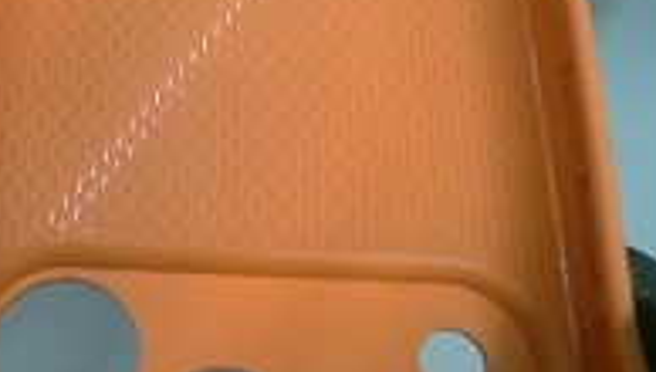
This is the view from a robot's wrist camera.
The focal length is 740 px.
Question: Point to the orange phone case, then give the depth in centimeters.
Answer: <255, 136>, 8.3 centimetres

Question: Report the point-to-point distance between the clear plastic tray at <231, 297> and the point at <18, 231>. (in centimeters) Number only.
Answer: Not in frame

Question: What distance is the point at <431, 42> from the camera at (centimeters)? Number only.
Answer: 9.1

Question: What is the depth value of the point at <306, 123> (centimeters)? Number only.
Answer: 8.5

